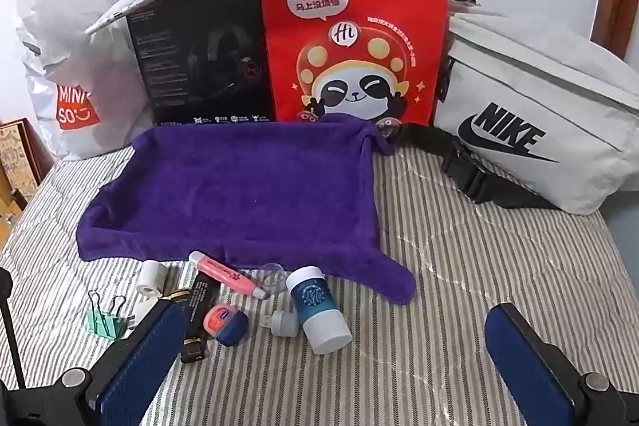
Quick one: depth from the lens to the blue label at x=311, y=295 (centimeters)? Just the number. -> 29.8
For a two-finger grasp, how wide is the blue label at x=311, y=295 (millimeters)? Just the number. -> 33
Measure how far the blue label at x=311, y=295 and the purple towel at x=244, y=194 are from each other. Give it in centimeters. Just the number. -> 18.3
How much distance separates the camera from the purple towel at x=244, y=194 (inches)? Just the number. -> 16.8
